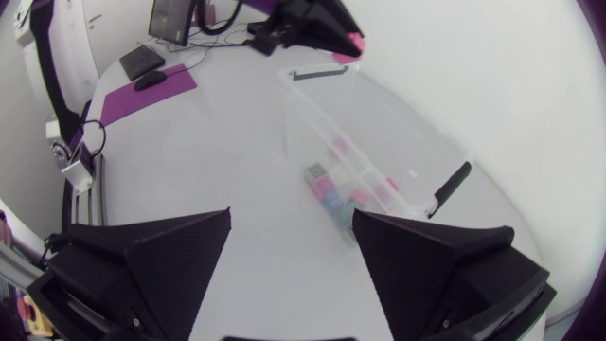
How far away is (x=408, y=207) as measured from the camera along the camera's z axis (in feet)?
0.561

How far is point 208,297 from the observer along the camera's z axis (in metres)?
0.243

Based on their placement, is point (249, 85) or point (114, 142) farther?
point (249, 85)

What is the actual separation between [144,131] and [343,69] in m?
0.493

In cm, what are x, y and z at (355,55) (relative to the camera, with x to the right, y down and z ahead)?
(6.4, -11.0, 20.2)

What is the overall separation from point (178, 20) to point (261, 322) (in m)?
1.059

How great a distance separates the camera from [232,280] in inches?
10.51

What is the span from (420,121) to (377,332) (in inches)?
13.31

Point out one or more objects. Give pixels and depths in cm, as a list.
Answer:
- container (373,119): 39.7 cm

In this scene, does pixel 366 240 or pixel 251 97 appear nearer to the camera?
pixel 366 240

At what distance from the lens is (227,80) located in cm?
63.8

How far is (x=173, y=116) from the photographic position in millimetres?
498

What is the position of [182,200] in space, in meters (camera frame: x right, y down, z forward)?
(-0.201, 0.073, 0.346)

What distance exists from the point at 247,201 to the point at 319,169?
5.33 inches

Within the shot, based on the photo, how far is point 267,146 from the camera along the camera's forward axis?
45.3 cm

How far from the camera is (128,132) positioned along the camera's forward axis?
0.447 metres

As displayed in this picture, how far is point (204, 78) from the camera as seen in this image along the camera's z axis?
2.113 feet

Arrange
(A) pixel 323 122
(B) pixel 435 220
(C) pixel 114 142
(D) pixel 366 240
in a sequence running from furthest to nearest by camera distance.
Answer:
(C) pixel 114 142
(B) pixel 435 220
(A) pixel 323 122
(D) pixel 366 240
